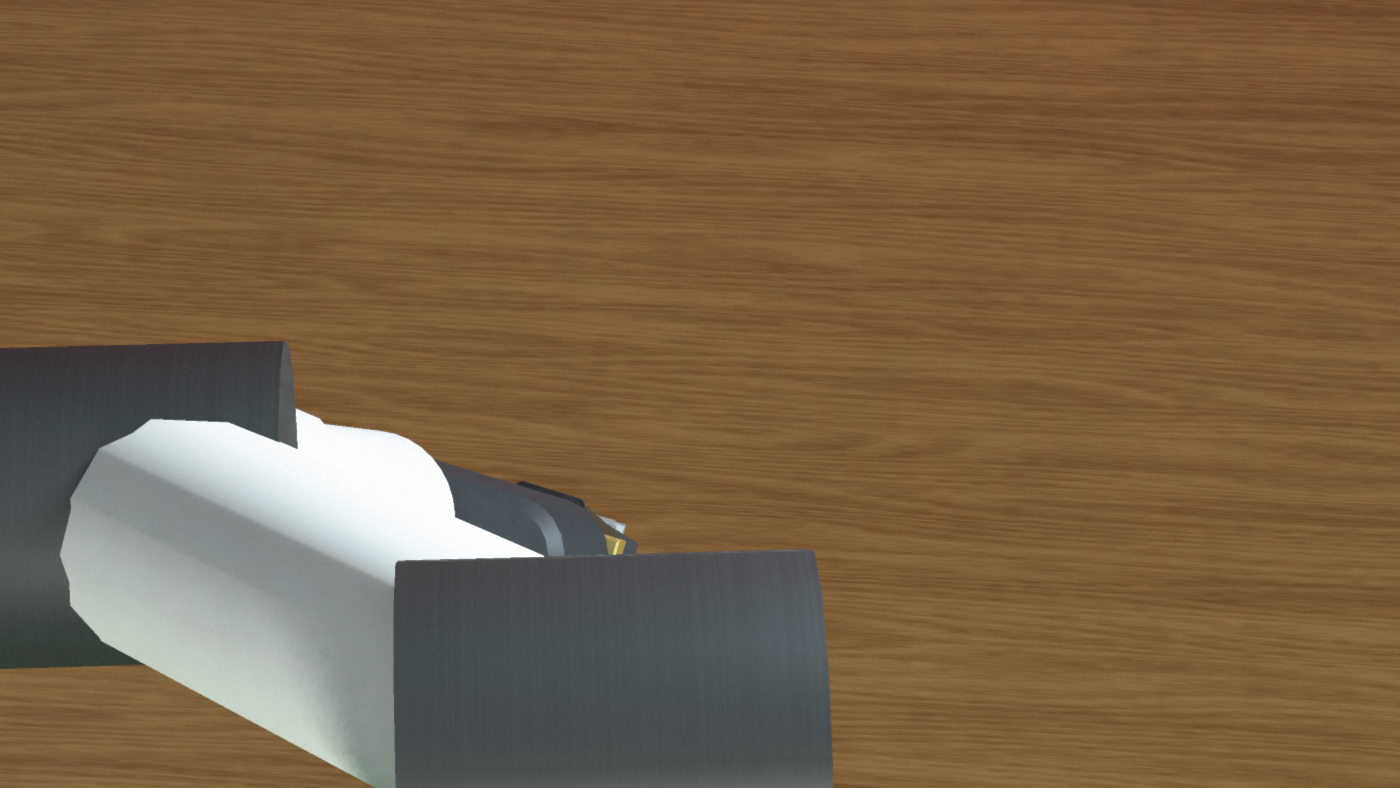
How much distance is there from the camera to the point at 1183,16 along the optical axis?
8.161 ft

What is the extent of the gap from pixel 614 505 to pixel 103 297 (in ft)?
1.188

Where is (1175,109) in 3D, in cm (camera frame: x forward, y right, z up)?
(243.1, 31.6, 18.9)

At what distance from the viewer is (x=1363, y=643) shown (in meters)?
2.154

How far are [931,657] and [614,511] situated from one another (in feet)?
0.704

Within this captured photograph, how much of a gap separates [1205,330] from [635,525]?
1.287 feet

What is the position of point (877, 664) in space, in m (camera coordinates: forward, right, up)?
(2.137, 0.104, -0.158)

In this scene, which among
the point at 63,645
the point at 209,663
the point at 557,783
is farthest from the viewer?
the point at 63,645

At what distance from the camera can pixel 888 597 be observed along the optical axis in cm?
216.8

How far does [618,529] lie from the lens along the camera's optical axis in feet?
3.259

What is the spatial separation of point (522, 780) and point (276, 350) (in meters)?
0.163

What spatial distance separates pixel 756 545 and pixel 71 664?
147.9 cm

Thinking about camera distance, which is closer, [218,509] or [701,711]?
[701,711]

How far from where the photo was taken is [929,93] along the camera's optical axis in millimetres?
2436

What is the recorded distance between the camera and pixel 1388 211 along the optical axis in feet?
7.795

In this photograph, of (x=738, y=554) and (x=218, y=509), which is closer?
(x=738, y=554)

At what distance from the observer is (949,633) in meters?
2.152

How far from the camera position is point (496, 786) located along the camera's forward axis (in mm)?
584

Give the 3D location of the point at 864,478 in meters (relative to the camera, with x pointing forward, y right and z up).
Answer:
(2.225, 0.100, -0.051)

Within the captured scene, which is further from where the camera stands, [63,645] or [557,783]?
[63,645]

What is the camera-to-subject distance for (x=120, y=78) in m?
2.429

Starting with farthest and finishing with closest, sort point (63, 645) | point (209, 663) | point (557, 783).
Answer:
point (63, 645) > point (209, 663) > point (557, 783)

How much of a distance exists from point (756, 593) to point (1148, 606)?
159.3 centimetres
